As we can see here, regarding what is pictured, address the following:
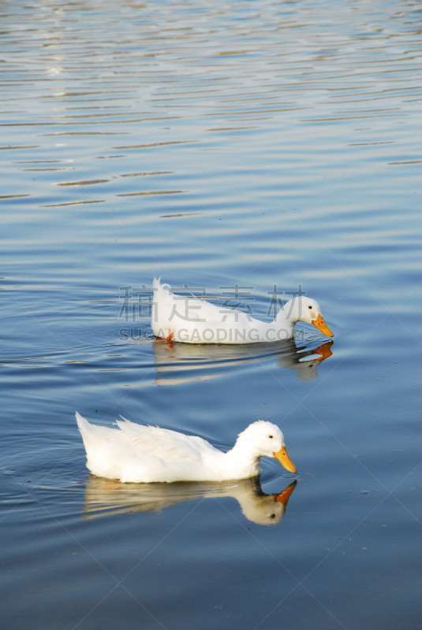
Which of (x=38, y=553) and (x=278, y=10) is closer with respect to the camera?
(x=38, y=553)

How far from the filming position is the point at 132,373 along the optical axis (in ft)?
28.1

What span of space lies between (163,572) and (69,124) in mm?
16020

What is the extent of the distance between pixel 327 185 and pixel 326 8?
1096 inches

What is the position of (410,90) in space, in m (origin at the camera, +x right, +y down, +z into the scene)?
(5.20, -5.86, 21.42)

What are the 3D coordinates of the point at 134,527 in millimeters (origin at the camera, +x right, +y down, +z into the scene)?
(-526, 1463, 5660)

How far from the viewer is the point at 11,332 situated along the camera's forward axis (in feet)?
31.5

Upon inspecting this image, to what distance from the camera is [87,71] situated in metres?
25.9

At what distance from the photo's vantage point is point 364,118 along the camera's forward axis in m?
19.4

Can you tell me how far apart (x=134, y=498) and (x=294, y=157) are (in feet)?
38.2

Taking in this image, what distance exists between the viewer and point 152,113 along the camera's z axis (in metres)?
20.3

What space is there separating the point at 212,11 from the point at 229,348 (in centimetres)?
3415

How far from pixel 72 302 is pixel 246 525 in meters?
5.47

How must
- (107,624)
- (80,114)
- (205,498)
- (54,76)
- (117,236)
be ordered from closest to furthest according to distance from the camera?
1. (107,624)
2. (205,498)
3. (117,236)
4. (80,114)
5. (54,76)

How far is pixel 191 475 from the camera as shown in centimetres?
626

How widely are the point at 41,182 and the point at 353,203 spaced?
5993 millimetres

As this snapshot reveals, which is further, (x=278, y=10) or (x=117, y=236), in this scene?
(x=278, y=10)

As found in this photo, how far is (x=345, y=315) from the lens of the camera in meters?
10.1

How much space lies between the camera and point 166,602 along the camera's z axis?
16.2 feet

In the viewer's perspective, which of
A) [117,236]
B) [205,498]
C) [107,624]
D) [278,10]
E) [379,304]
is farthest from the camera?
[278,10]

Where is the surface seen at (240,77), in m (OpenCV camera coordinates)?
(0.84, -6.85, 23.69)

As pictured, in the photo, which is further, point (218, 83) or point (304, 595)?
point (218, 83)

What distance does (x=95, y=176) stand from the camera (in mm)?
15680
